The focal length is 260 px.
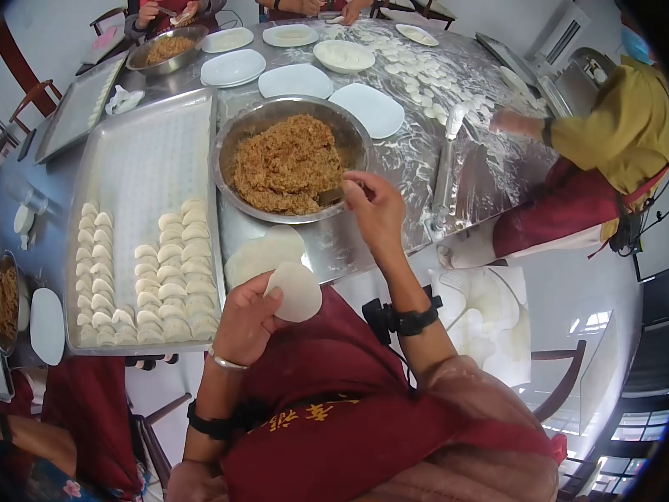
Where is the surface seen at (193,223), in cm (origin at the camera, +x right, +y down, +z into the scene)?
(-25.0, -4.9, 41.1)

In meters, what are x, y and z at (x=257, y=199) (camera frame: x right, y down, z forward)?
(-0.129, -0.087, 0.417)

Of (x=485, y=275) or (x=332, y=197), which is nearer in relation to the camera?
(x=332, y=197)

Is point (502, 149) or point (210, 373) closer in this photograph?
point (210, 373)

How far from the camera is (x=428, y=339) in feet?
1.06

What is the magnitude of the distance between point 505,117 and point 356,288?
0.87 m

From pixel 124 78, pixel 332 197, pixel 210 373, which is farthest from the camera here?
pixel 124 78

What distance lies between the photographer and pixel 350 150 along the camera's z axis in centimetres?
48.5

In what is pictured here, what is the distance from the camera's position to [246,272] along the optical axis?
1.396 feet

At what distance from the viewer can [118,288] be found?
1.208 feet

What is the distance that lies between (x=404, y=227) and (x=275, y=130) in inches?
12.13

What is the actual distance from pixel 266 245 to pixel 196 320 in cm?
18.0

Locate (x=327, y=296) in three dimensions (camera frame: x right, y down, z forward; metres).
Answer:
(-0.013, 0.093, 0.520)

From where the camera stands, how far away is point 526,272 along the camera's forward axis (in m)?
1.11

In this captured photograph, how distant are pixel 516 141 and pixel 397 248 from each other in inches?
29.95

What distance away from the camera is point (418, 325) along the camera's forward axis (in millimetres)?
324

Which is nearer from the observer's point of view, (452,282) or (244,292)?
(244,292)

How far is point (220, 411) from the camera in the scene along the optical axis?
252 millimetres

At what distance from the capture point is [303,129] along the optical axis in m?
0.44

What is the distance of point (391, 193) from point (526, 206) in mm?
579

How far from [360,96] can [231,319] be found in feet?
1.91

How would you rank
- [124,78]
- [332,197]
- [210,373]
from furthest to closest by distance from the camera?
[124,78]
[332,197]
[210,373]

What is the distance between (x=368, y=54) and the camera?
1.910 feet
